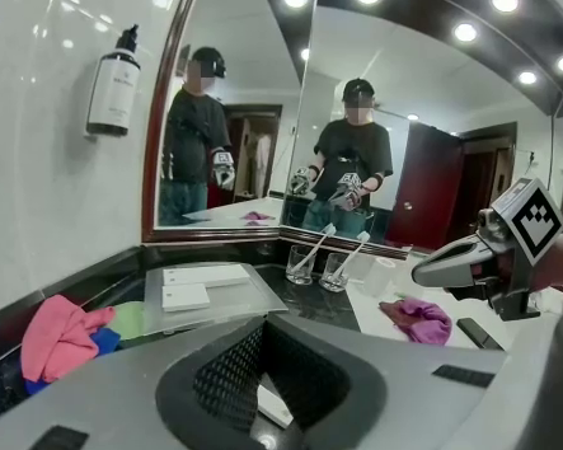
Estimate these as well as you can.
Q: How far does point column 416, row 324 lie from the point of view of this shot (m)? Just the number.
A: 0.384
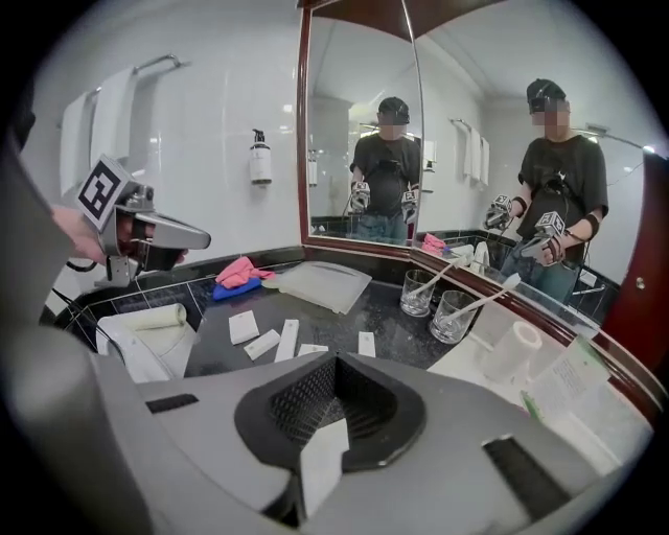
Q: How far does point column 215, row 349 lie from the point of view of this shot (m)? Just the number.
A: 0.266
